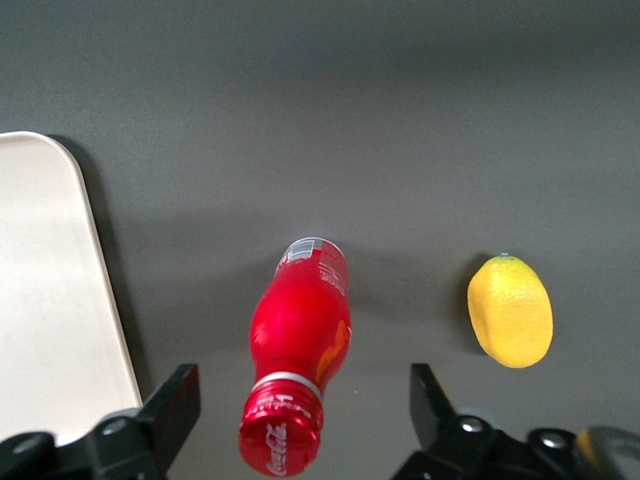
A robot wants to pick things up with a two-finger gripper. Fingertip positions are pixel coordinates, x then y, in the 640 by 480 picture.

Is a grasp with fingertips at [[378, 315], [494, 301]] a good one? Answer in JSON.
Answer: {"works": false, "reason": "finger_hits_object"}

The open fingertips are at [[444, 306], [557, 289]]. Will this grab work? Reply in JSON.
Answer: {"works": true}

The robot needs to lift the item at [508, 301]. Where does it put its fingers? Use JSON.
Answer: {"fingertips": [[472, 354], [534, 255]]}

